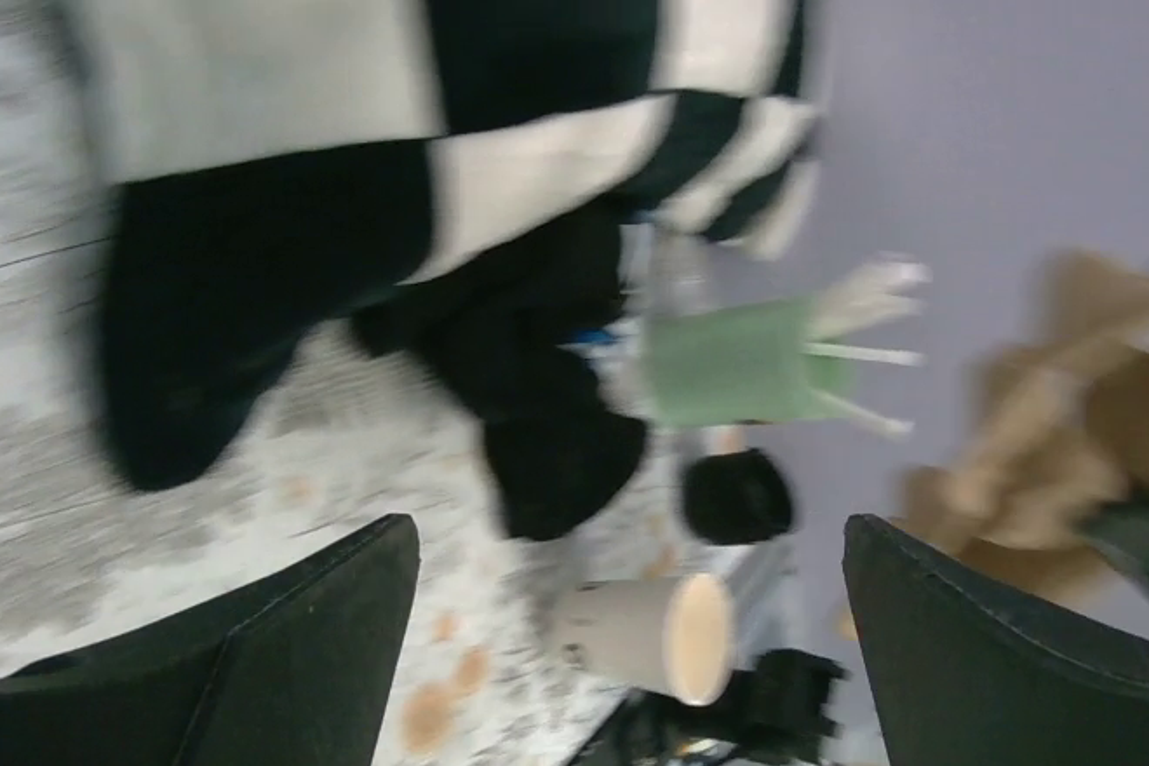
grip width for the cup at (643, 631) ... 71 mm.
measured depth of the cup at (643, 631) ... 492 mm.
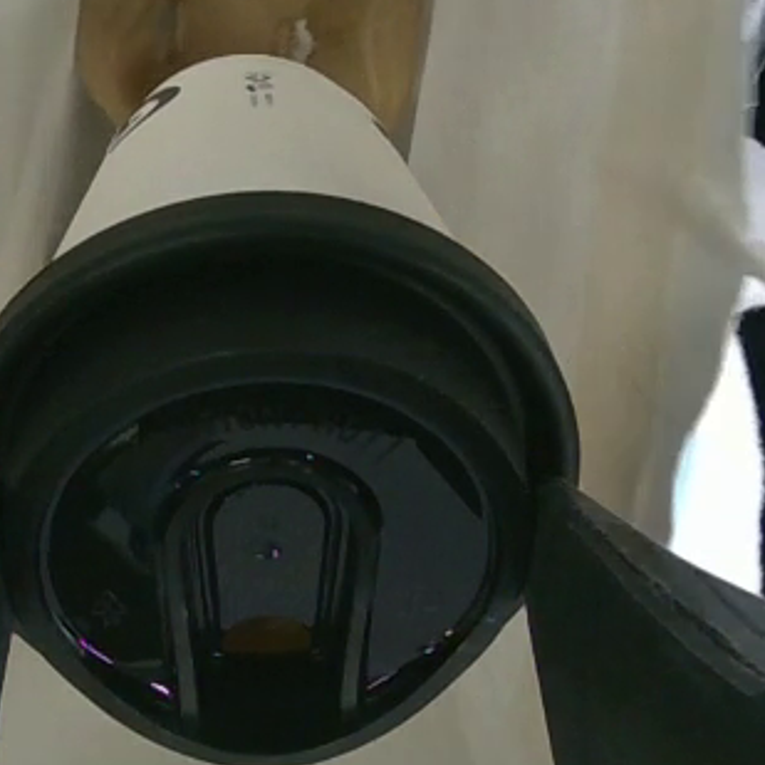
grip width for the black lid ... 76 mm.
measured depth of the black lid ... 128 mm.
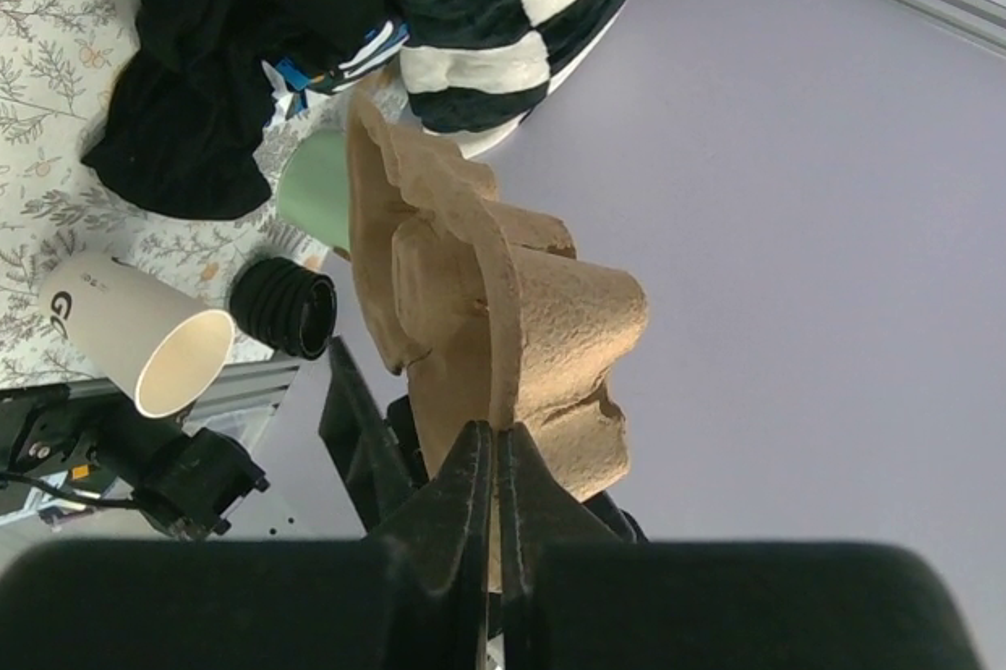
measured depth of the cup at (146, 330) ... 452 mm.
